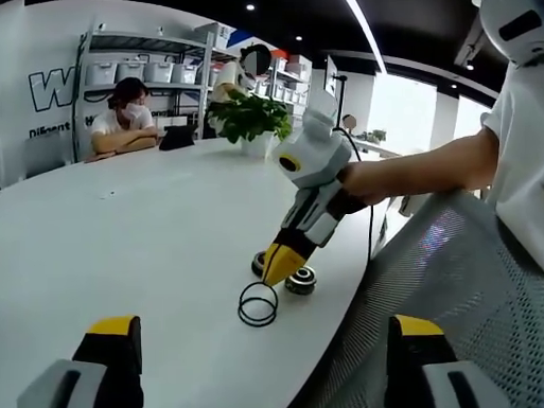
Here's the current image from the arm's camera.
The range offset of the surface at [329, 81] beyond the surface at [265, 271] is 1682 mm.
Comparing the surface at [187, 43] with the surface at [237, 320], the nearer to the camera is the surface at [237, 320].
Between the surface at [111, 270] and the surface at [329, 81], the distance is 2262 mm.
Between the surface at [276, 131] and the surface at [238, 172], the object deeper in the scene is the surface at [276, 131].
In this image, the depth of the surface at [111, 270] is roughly 252 mm.
